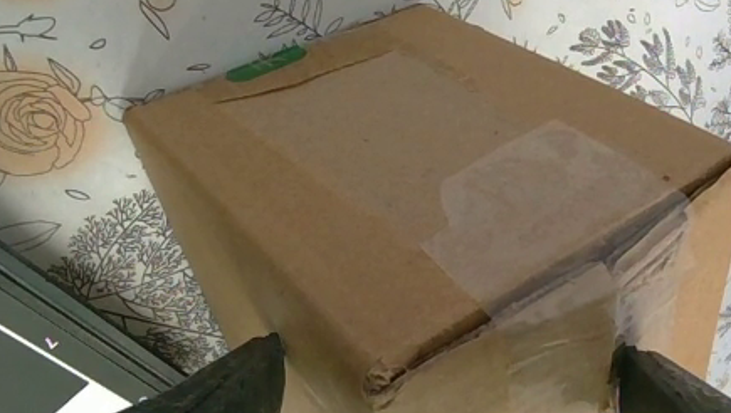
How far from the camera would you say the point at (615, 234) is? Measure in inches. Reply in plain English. The distance from the camera to the point at (615, 234) is 4.8 inches.
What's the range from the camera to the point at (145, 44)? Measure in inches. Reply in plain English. The estimated depth of the point at (145, 44) from the camera is 7.5 inches.
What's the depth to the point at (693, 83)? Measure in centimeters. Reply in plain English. Relative to the camera, the point at (693, 83) sits at a depth of 32.5 centimeters.
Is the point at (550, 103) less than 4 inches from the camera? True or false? false
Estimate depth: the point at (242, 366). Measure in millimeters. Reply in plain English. The point at (242, 366) appears at a camera distance of 123 millimeters.
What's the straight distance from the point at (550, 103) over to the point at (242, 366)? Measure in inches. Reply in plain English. Between the point at (550, 103) and the point at (242, 366), the distance is 3.4 inches.
